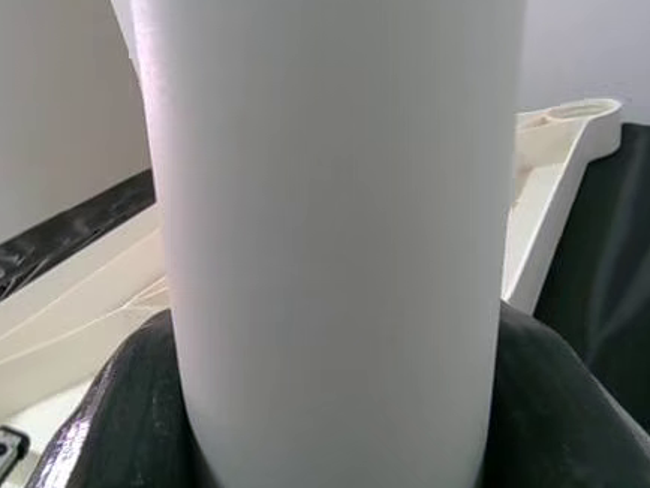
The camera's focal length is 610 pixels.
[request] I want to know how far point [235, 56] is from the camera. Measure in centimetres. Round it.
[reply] Point [235, 56] sits about 5 cm away.
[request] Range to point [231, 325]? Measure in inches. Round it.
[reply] It's roughly 2 in from the lens.
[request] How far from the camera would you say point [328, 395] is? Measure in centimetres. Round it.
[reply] About 6 cm from the camera.
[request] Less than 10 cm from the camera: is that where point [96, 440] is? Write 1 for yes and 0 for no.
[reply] 1
